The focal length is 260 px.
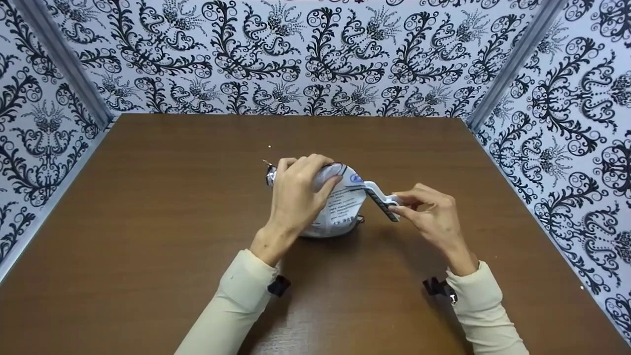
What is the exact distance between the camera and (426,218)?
43.7 centimetres

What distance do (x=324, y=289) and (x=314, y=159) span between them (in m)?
0.254

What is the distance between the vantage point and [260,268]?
34.7 centimetres

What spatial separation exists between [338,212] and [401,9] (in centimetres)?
50.7

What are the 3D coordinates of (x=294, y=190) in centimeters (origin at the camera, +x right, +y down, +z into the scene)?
(-2.8, 2.2, 37.0)

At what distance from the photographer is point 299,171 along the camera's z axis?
1.239 ft

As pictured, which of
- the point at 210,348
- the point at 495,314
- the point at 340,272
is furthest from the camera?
the point at 340,272

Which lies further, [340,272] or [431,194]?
[340,272]

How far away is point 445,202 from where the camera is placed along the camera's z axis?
42.1 centimetres

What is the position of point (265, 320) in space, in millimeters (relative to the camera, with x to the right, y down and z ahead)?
(-81, 242, 431)

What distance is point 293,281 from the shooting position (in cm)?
48.6

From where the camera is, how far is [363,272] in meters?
0.508

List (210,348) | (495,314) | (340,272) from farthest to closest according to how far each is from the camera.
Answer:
1. (340,272)
2. (495,314)
3. (210,348)

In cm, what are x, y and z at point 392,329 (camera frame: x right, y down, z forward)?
(13.7, 26.7, 44.6)

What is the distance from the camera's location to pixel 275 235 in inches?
14.30

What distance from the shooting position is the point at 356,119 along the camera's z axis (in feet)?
2.777

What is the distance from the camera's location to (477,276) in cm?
38.8

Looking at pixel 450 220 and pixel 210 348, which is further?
pixel 450 220

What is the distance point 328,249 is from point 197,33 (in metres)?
0.592

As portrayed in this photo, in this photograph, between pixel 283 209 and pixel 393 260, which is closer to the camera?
pixel 283 209

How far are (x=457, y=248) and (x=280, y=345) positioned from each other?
0.326m

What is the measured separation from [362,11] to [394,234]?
518 millimetres

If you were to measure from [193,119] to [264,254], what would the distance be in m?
0.613
